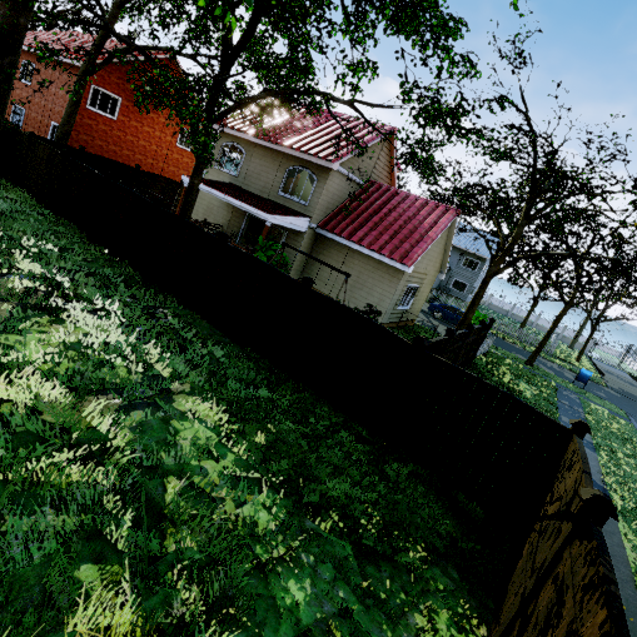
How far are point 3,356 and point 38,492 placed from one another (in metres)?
3.41

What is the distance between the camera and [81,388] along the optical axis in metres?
6.59

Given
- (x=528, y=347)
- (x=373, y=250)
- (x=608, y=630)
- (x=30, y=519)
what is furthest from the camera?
(x=528, y=347)

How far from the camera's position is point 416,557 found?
6.10m

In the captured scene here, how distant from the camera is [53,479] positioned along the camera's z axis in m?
4.66

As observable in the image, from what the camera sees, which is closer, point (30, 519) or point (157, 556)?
point (30, 519)

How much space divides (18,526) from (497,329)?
137 feet

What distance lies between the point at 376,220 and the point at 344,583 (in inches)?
662

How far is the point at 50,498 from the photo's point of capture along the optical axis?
4.59 metres

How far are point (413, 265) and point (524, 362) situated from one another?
601 inches

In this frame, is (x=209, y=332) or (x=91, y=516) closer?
(x=91, y=516)

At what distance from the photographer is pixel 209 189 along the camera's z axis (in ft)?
60.1

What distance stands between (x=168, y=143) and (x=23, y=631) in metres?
30.9

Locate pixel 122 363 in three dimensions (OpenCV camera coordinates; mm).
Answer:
(-3888, 861, 7742)

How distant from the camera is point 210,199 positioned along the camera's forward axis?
2257 cm

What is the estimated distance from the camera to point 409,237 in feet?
62.6

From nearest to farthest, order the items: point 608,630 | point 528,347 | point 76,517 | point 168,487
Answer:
point 608,630
point 76,517
point 168,487
point 528,347

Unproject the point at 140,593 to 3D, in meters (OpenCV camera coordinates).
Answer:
(-1.80, 2.75, 4.10)

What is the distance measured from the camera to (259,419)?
7.63 meters

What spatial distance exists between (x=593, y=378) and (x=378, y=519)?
1426 inches

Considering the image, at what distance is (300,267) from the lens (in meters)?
20.7

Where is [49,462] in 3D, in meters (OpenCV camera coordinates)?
(-3.37, 1.78, 4.92)

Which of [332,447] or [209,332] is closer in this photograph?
[332,447]
